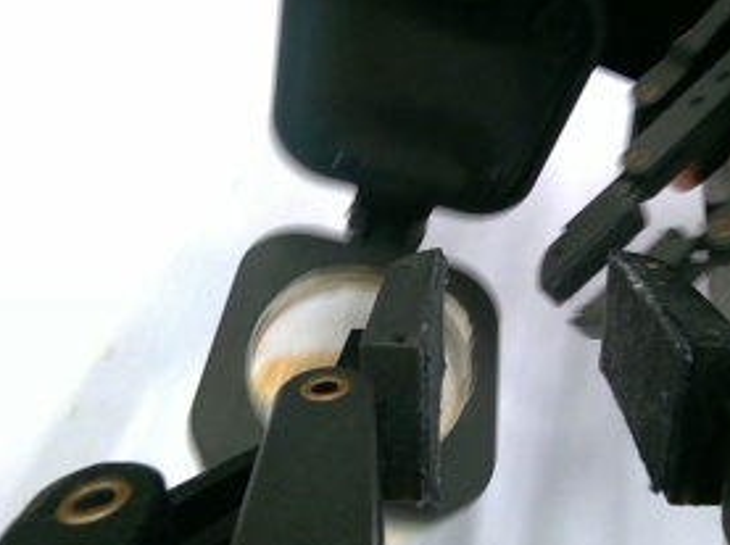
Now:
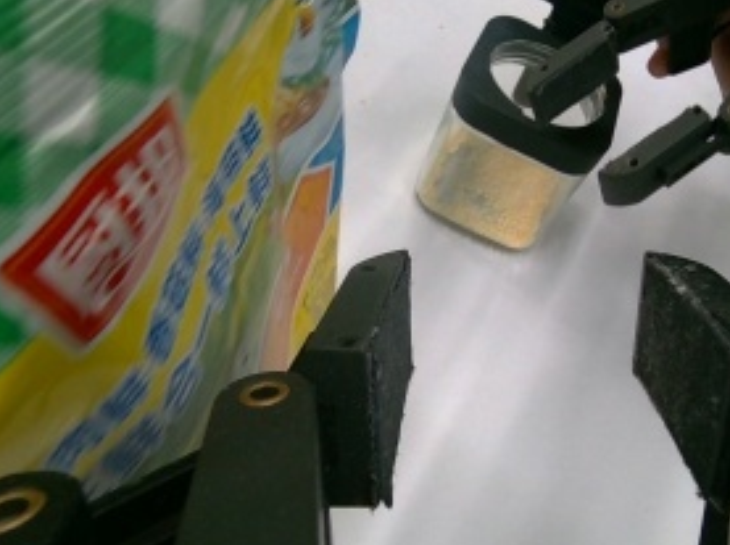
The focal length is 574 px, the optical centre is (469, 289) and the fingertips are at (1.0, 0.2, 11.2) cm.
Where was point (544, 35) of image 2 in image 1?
[355, 250]
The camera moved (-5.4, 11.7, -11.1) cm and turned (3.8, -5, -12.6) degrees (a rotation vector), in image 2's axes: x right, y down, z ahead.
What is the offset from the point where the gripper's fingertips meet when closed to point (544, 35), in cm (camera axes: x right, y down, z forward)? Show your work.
Match in image 1: (355, 250)
Lens distortion: small
With the camera's turn undone = (355, 250) rotated by (-3.8, 5, 12.6) degrees = (413, 270)
Shift in y = 270 - 35 = 235 px
Pixels from centre = 270 - 289 = -19 px
Depth = (focal length · move down - pixels from centre · move ahead) / shift = (574 · 11.7 - (-19) · (-11.1)) / 235 = (6715.8 - 210.9) / 235 = 6504.9 / 235 = 27.7 cm
Right of the camera = (x - centre x) · depth / focal length = (544 - 469) · 27.7 / 574 = 3.6 cm
Down from the camera = (y - centre y) · depth / focal length = (35 - 289) · 27.7 / 574 = -12.3 cm
From the fingertips = (right, down, depth) - fingertips = (3.6, -12.3, 27.7) - (1.0, 0.2, 11.2) = (2.6, -12.5, 16.5) cm
If I closed now, would that point be between the fingertips? no
